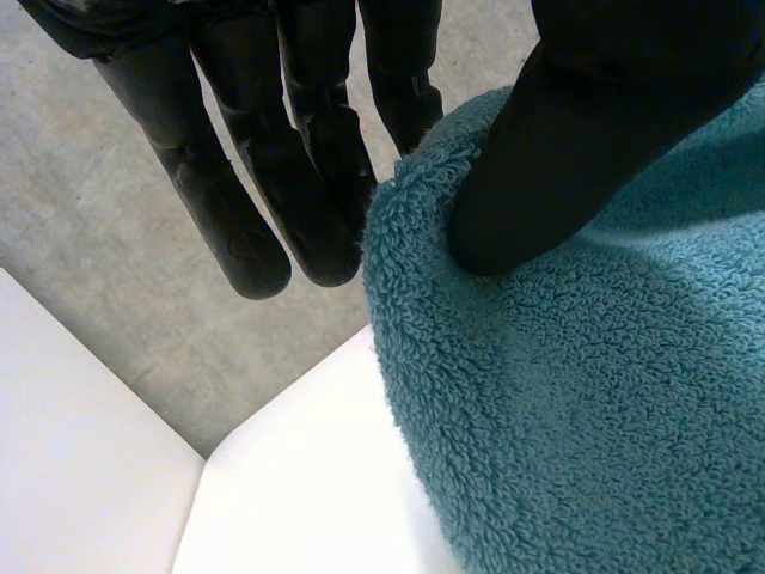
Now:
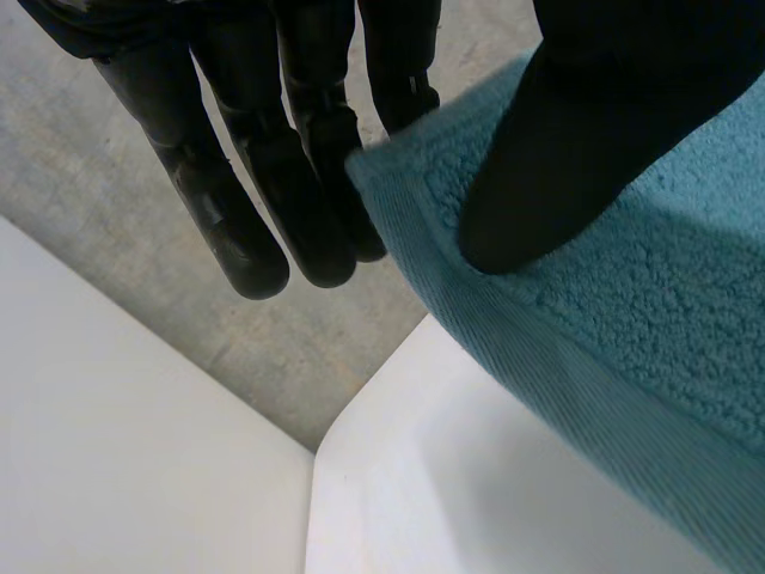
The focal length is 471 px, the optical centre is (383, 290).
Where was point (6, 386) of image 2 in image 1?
out of view
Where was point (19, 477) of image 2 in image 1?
out of view
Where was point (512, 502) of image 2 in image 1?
out of view
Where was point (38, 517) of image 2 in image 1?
out of view
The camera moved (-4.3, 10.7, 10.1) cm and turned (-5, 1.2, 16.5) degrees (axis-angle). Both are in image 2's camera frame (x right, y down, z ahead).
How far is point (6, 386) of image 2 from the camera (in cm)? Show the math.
In image 1: out of view, so can't triangulate
Depth by eye ≈ 32.0 cm
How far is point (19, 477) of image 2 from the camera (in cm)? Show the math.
In image 1: out of view, so can't triangulate
Depth by eye ≈ 26.8 cm
